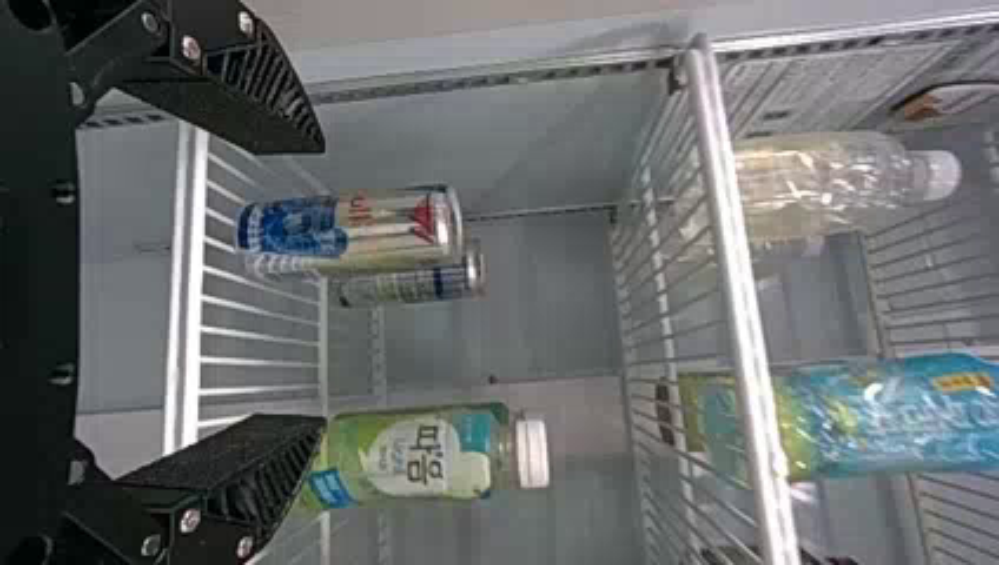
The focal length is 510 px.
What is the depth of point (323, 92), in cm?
31.4
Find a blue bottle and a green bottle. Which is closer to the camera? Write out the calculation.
Blue bottle: pixel (865, 413), depth ≈ 27.6 cm
Green bottle: pixel (354, 431), depth ≈ 30.9 cm
Compare the depths: 27.6 < 30.9
Closer: blue bottle
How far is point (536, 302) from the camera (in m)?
0.599
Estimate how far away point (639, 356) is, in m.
0.512
